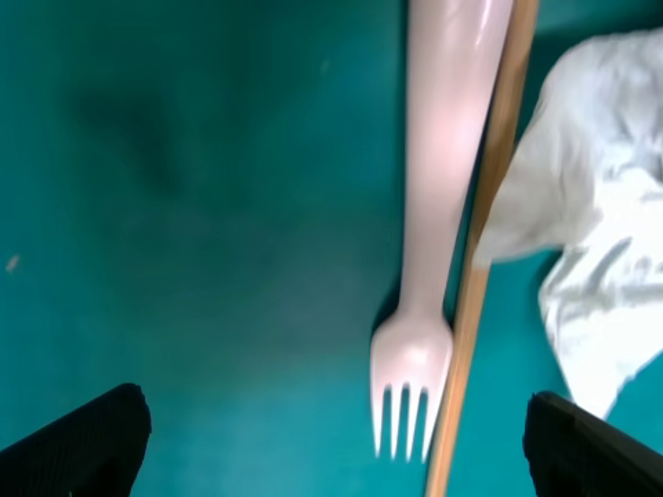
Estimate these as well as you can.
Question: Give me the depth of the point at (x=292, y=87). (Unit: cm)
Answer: 10.8 centimetres

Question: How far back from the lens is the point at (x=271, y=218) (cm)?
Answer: 12.5 centimetres

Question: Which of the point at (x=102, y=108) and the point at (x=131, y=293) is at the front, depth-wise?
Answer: the point at (x=102, y=108)

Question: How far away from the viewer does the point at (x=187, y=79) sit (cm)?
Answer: 10.8 centimetres

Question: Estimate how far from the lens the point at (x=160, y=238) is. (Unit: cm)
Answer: 12.9 centimetres

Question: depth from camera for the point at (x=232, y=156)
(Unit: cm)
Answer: 11.7 centimetres

